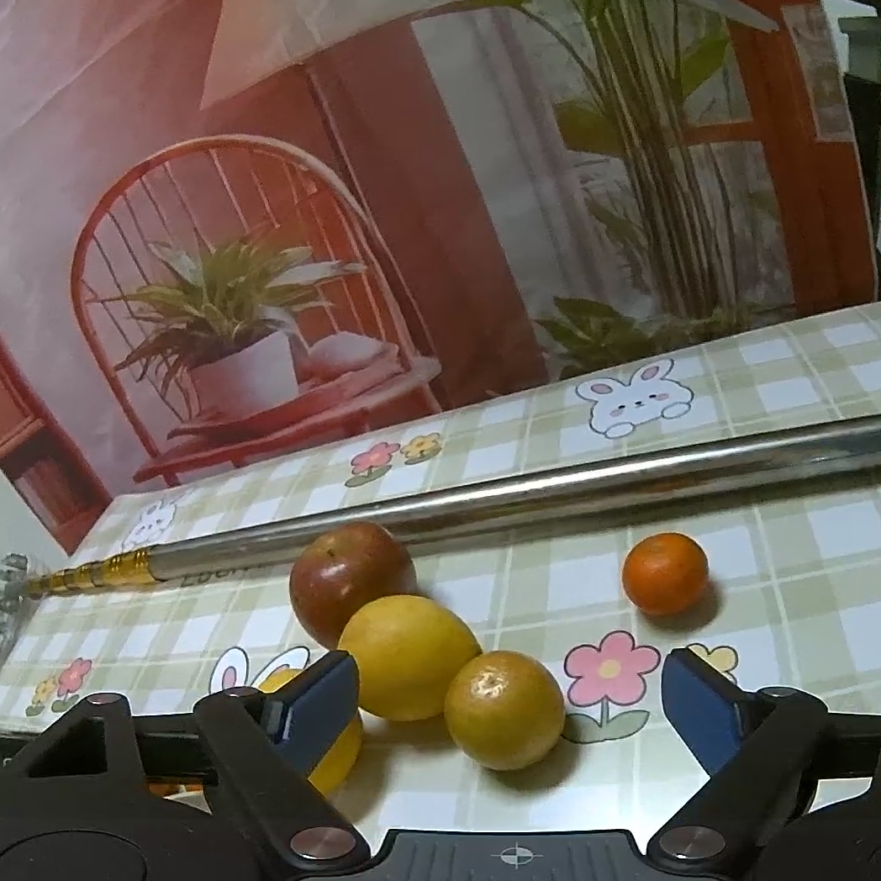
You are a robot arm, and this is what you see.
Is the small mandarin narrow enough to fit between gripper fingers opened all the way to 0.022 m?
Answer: nope
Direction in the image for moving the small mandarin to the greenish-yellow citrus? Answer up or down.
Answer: down
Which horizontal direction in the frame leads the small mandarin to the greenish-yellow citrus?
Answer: left
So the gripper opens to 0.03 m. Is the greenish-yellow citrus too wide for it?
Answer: yep
